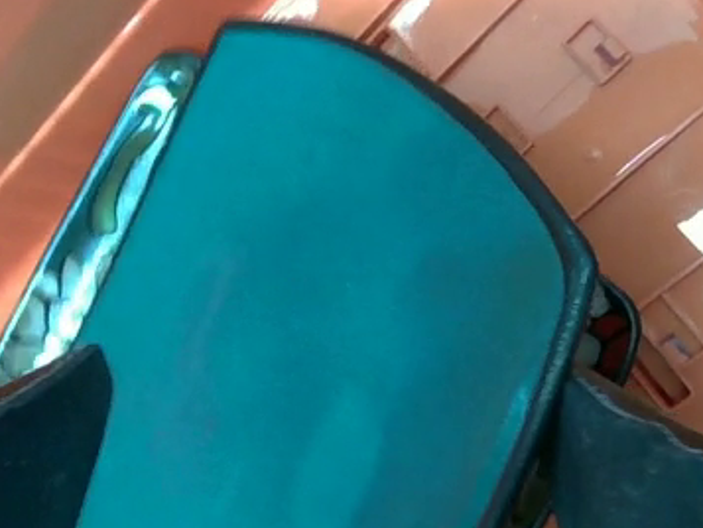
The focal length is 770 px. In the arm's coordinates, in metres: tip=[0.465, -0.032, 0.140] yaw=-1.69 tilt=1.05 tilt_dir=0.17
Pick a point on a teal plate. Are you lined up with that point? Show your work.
Teal plate: at (333, 454)
Where the gripper would land if it went straight down: (375, 370)
Error right in the image ~ -0.012 m
Error up in the image ~ -0.020 m
Image right, in the arm's axes = (cos(yaw), sin(yaw)) = (cos(-1.69), sin(-1.69)) = (-0.119, -0.993)
Image up, in the arm's axes = (-sin(yaw), cos(yaw)) = (0.993, -0.119)
Move = error right * image right + error up * image up = -0.012 * (-0.119, -0.993) + (-0.020) * (0.993, -0.119) = (-0.018, 0.014) m
New position = tip + move = (0.465, -0.032) + (-0.018, 0.014) = (0.447, -0.018) m
Distance to move = sqrt((-0.018)**2 + 0.014**2) = 0.023 m
Lined up (within 0.02 m)? 0.023 >= 0.02, so no
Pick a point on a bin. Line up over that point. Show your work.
Bin: at (666, 20)
Where the gripper would land if it went straight down: (375, 370)
Error right in the image ~ 0.058 m
Error up in the image ~ 0.100 m
Image right, in the arm's axes = (cos(yaw), sin(yaw)) = (cos(-1.69), sin(-1.69)) = (-0.119, -0.993)
Image up, in the arm's axes = (-sin(yaw), cos(yaw)) = (0.993, -0.119)
Move = error right * image right + error up * image up = 0.058 * (-0.119, -0.993) + 0.100 * (0.993, -0.119) = (0.092, -0.069) m
New position = tip + move = (0.465, -0.032) + (0.092, -0.069) = (0.557, -0.101) m
Distance to move = sqrt(0.092**2 + (-0.069)**2) = 0.115 m
Lined up to begin with (within 0.02 m)? 0.115 >= 0.02, so no
